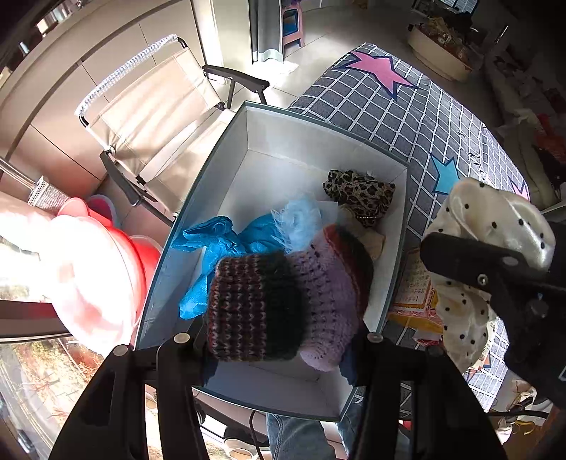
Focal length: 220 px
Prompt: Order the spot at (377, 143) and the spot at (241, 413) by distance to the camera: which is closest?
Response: The spot at (377, 143), it seems.

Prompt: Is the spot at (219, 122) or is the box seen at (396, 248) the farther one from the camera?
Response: The spot at (219, 122) lies farther out.

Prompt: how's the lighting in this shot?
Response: bright on the left, darker at the upper right

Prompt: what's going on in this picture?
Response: a black gripper is holding a knitted item over a pale open bin with blue plastic and a leopard print bundle inside, next to a folding chair and a table with a star-patterned cloth.

